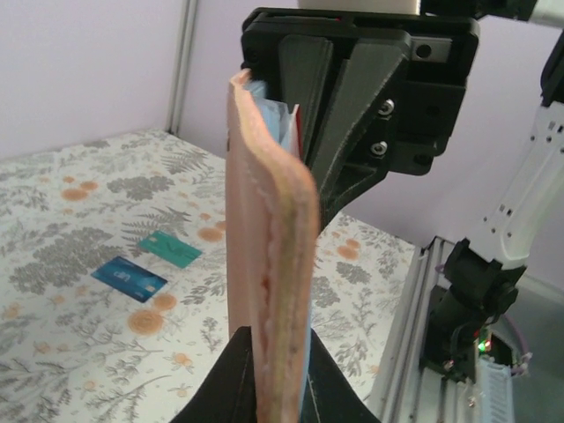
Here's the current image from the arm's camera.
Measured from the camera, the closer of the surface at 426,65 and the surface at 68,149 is the surface at 426,65.
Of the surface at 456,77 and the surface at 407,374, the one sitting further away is the surface at 407,374.
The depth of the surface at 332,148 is 13.1 centimetres.
